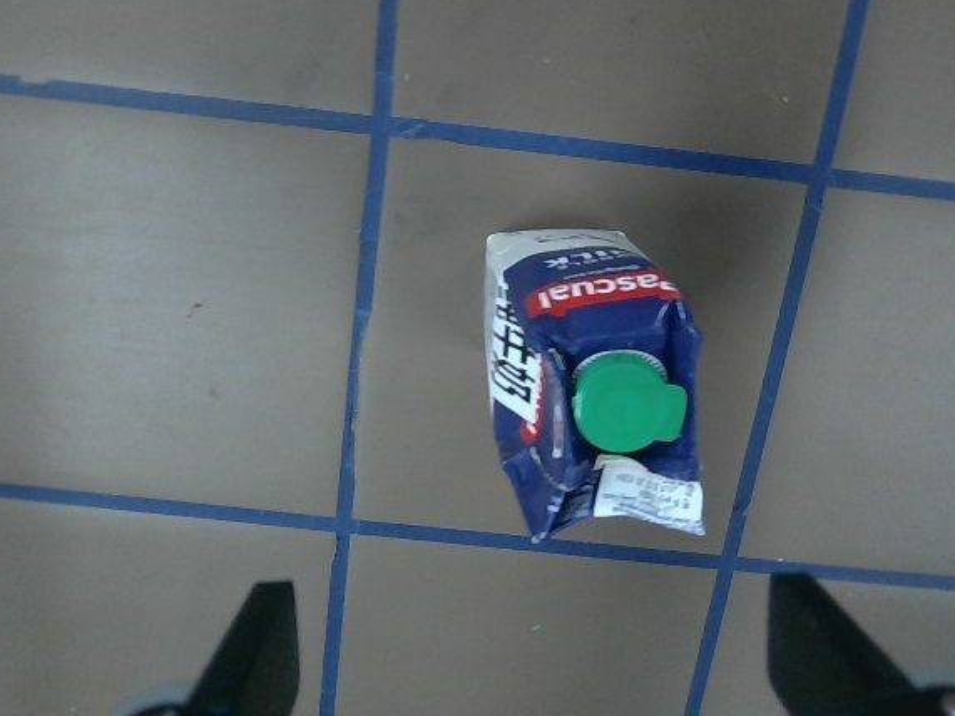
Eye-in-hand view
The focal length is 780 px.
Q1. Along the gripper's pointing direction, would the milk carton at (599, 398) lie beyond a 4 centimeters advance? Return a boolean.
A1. true

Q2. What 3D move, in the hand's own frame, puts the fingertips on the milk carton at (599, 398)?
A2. right: 2.9 centimeters, then up: 2.0 centimeters, then forward: 9.3 centimeters

